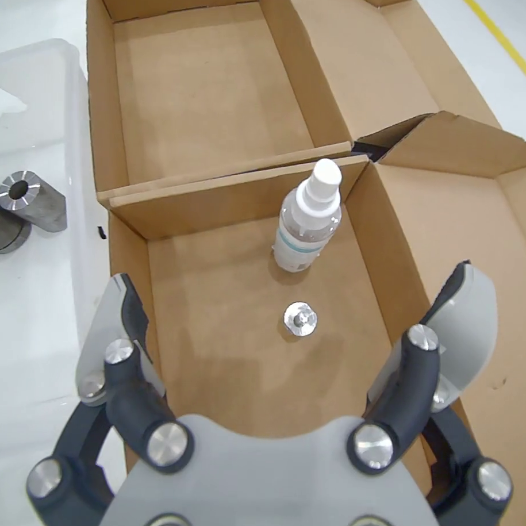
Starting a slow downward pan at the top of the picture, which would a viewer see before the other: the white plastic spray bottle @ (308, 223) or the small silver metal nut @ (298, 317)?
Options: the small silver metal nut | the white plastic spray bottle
the white plastic spray bottle
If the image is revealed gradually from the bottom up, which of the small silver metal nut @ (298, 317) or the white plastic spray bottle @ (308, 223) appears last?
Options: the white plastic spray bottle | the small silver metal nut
the white plastic spray bottle
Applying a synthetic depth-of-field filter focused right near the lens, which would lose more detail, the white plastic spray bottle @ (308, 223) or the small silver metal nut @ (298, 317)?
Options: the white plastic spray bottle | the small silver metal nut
the small silver metal nut
